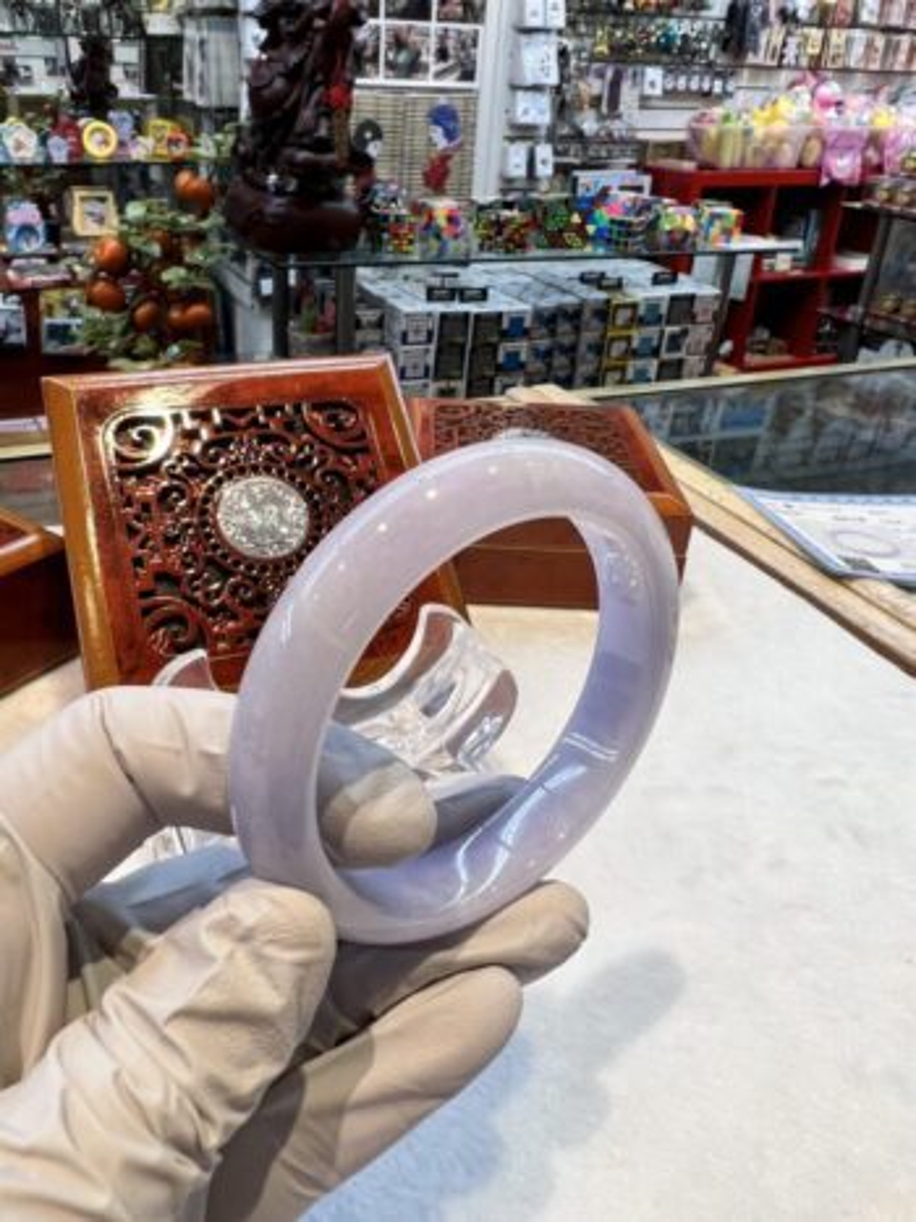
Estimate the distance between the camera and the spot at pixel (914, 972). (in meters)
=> roughly 0.446 m
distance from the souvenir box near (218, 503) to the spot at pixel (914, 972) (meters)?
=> roughly 0.251 m
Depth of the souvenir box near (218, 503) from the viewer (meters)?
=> roughly 0.486 m
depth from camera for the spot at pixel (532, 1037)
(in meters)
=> roughly 0.429 m
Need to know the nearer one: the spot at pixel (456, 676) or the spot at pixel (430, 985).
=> the spot at pixel (430, 985)
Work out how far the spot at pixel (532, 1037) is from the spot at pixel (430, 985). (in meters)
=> roughly 0.061 m
